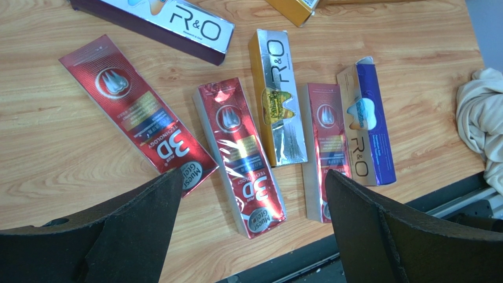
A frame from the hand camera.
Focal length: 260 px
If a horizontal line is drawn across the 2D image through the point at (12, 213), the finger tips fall above it.
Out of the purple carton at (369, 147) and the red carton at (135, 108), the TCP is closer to the red carton.
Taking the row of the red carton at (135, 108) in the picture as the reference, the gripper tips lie below it.
